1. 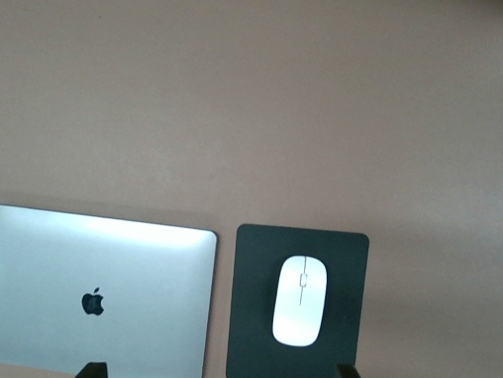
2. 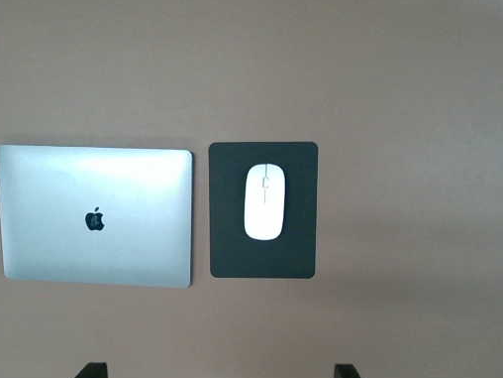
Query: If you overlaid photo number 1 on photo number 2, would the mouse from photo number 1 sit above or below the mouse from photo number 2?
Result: below
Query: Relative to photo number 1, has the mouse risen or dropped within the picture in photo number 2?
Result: risen
